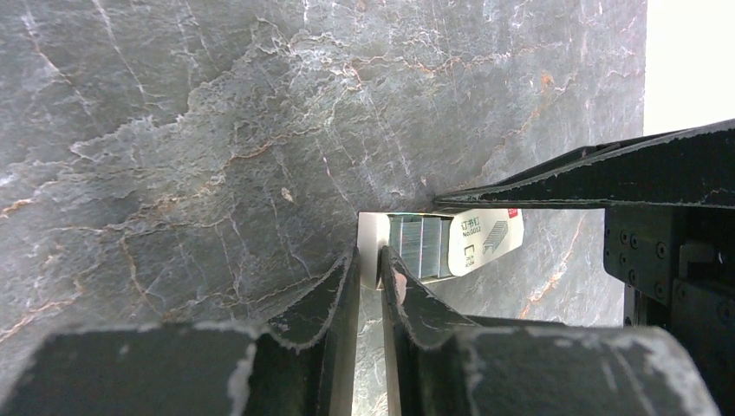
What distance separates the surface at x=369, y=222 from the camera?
14.8cm.
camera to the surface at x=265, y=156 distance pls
12.5cm.
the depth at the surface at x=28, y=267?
8.8cm.
